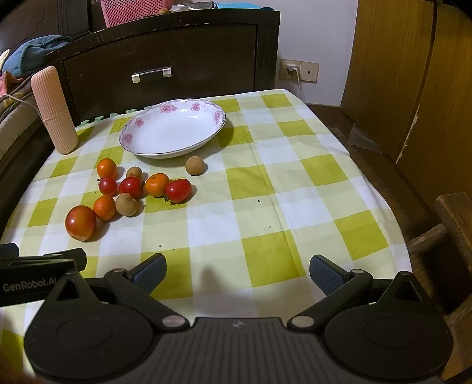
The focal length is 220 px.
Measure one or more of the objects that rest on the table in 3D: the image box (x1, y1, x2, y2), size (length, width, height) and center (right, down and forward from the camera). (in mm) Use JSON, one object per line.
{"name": "red tomato", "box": [165, 179, 192, 203], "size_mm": [33, 22, 22], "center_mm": [-70, 1, 262]}

